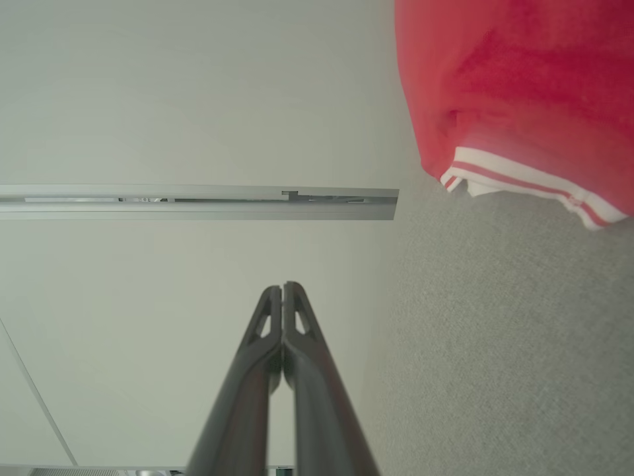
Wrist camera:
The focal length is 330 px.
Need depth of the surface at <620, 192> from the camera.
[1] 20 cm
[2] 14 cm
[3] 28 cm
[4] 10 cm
2

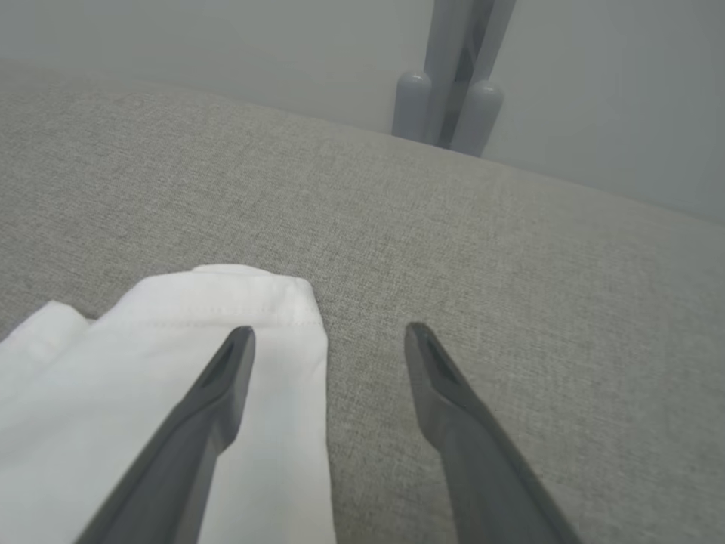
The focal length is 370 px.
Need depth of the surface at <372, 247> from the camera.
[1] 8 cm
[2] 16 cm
2

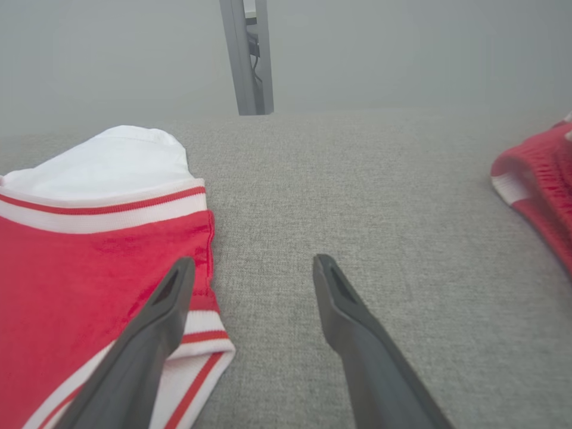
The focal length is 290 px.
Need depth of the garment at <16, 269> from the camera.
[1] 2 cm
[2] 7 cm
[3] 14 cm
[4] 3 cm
3

